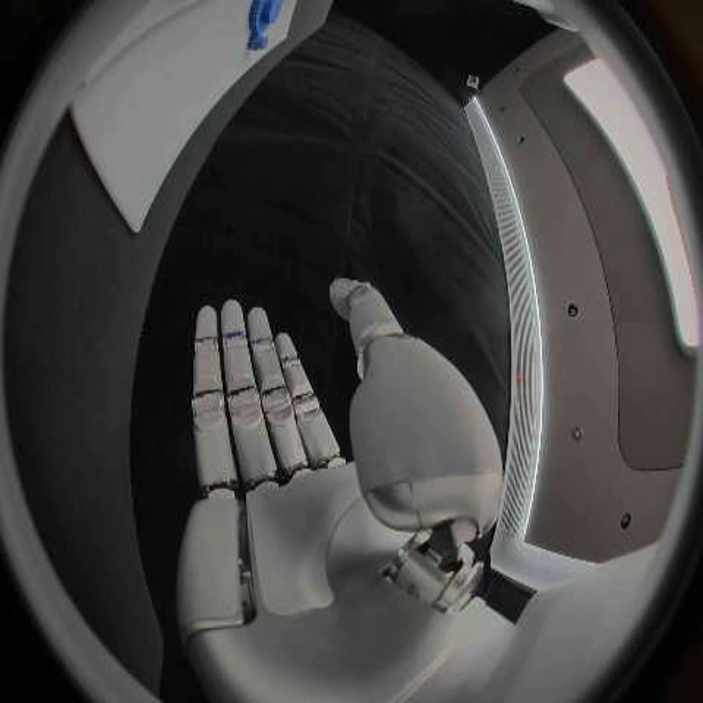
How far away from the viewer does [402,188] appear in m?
0.819

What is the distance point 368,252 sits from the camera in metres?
0.704

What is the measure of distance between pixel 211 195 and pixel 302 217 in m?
0.321

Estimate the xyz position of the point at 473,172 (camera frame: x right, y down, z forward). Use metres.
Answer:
(1.077, -1.209, 1.213)

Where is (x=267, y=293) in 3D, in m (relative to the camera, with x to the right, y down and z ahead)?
(-0.236, -0.133, 0.547)

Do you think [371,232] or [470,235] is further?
[470,235]

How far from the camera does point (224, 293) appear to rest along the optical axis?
49.5 centimetres

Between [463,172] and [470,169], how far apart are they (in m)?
0.200

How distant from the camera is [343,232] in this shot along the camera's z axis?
2.198ft

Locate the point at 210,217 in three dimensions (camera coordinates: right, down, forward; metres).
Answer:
(-0.433, -0.335, 0.483)

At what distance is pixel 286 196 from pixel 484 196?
1613 mm

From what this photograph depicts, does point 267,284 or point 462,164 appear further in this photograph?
point 462,164

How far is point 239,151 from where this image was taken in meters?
0.525

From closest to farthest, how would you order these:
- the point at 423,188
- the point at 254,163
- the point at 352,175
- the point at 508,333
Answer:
1. the point at 254,163
2. the point at 352,175
3. the point at 423,188
4. the point at 508,333

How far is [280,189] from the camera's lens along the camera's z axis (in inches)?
23.06

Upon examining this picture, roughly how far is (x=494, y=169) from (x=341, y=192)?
1755 mm

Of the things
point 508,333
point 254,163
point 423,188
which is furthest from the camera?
point 508,333

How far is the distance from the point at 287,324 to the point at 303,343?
66 mm

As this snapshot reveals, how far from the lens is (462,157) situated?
1156 millimetres

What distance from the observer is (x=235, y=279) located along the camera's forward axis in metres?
0.511

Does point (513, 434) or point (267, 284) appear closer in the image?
point (267, 284)

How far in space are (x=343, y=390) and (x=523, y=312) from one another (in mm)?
1361

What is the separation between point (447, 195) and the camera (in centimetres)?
97.7
